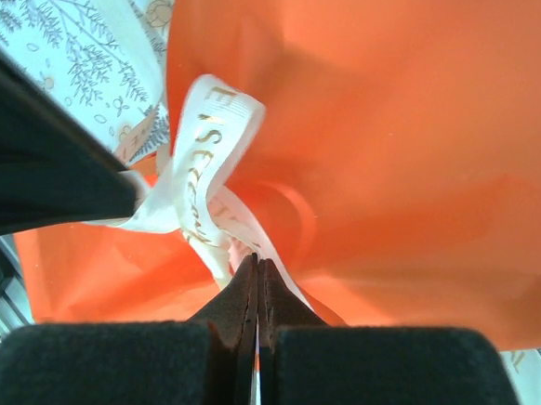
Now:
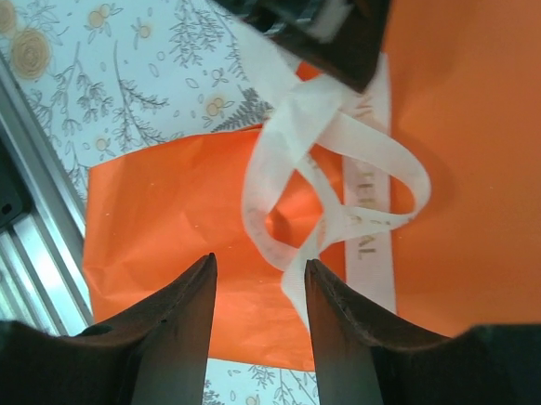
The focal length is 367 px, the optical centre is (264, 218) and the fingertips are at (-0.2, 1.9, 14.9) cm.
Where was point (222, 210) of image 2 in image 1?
[151, 236]
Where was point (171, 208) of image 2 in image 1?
[101, 246]
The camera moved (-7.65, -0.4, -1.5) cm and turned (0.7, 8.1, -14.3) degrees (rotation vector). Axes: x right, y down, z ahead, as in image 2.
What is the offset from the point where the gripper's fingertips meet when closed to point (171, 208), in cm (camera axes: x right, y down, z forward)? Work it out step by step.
Match in image 1: (101, 246)
Lens distortion: small
With the camera's turn undone = (101, 246) rotated by (-0.7, -8.1, 14.3) degrees = (32, 202)
Parallax in x = 32 − 171 = -139 px
Pixels from centre = 32 − 264 = -232 px
Depth = (focal length × move right − pixels from centre × move ahead) ÷ parallax = (367 × (-7.65) − (-232) × (-1.5)) ÷ (-139) = (-2807.55 − 348) ÷ (-139) = -3155.55 ÷ (-139) = 22.7 cm
Right of the camera = (x − centre x) × depth ÷ focal length = (171 − 264) × 22.7 ÷ 367 = -5.8 cm
Down from the camera = (y − centre y) × depth ÷ focal length = (208 − 218) × 22.7 ÷ 367 = -0.6 cm
Offset = (right, down, depth) − fingertips = (-5.8, -0.6, 22.7) − (-0.2, 1.9, 14.9) = (-5.6, -2.5, 7.8) cm
Between the fingers? no
